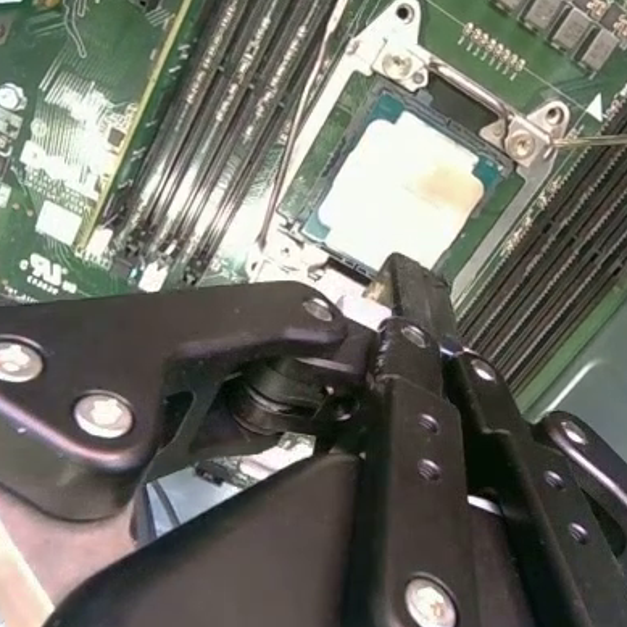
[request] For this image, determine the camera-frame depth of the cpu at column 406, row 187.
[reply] Roughly 20.6 centimeters
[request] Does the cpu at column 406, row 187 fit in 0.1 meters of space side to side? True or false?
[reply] True
